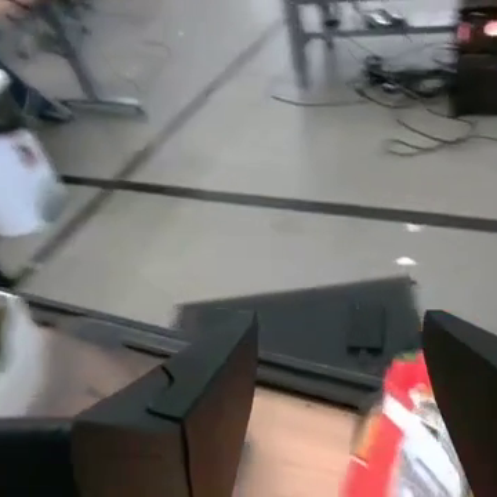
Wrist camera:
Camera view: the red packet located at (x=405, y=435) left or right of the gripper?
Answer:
right
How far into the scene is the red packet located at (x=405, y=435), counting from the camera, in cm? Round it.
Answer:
15
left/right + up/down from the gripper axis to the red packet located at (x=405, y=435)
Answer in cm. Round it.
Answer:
right: 3; down: 6
